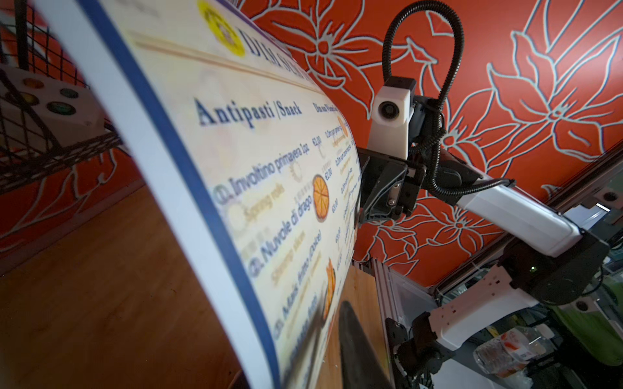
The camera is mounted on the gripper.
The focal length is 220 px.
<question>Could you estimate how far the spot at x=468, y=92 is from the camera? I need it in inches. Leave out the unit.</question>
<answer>21.4</answer>
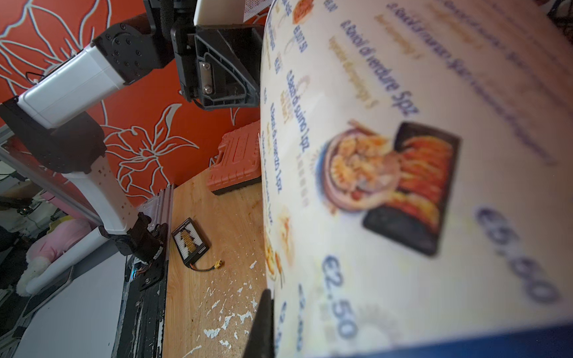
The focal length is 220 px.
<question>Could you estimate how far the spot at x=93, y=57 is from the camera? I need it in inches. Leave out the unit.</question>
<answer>11.4</answer>
